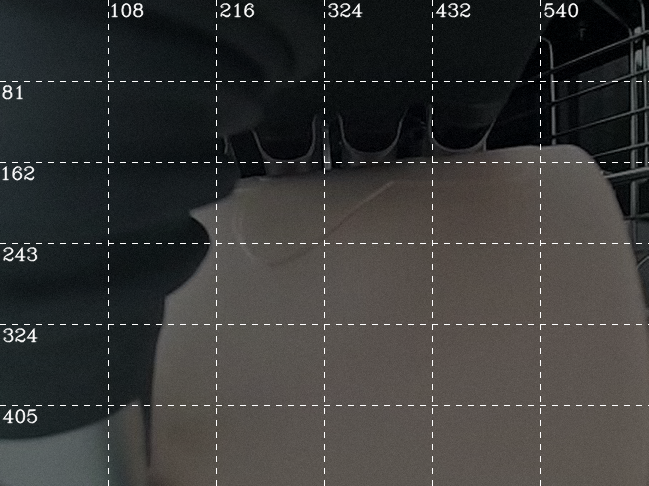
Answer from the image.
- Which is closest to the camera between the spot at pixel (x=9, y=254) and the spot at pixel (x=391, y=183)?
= spot at pixel (x=9, y=254)
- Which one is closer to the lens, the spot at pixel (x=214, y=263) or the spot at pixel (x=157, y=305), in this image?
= spot at pixel (x=157, y=305)
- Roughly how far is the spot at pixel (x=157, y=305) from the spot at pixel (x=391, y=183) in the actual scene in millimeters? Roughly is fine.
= 54
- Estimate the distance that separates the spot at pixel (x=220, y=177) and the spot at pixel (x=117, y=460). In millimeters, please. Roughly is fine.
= 45
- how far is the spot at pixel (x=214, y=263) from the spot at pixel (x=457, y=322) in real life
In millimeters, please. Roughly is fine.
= 50
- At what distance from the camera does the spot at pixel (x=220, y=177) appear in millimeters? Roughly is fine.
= 63
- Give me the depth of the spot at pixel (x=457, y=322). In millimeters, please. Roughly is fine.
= 82
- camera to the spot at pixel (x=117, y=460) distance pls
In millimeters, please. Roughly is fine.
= 67
